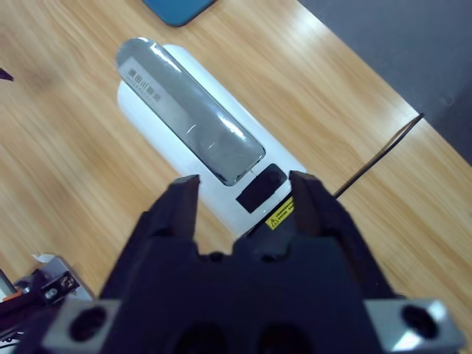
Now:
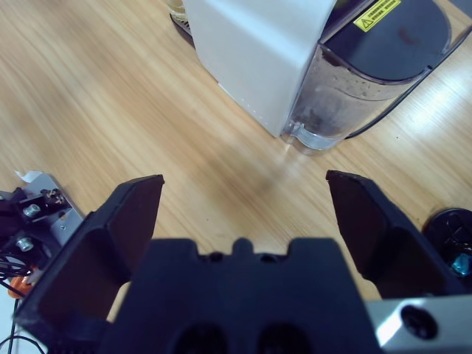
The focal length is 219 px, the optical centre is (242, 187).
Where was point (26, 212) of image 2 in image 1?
[47, 295]
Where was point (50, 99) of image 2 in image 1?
[54, 191]
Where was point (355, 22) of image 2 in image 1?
[267, 224]
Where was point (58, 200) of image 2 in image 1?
[70, 283]
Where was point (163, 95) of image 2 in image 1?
[148, 190]
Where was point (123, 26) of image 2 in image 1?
[112, 124]
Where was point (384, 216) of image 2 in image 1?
on the gripper
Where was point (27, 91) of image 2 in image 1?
[33, 182]
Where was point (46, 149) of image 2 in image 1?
[54, 234]
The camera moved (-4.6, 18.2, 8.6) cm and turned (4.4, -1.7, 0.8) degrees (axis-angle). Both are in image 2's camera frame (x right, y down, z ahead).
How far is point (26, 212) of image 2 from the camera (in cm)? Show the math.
In image 1: (47, 295)
Lens distortion: too large to triangulate
Estimated depth ≈ 26.4 cm
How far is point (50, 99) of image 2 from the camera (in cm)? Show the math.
In image 1: (54, 191)
Lens distortion: small
Without the rotation = (54, 191) rotated by (-4.4, 1.7, -0.8) degrees = (64, 210)
Shift in y = 210 − 99 = 111 px
Pixels from centre = 210 − 187 = 23 px
Depth = (focal length × move down − pixels from centre × move ahead) / shift = (219 × 18.2 − 23 × 8.6) / 111 = (3985.8 − 197.8) / 111 = 3788 / 111 = 34.1 cm
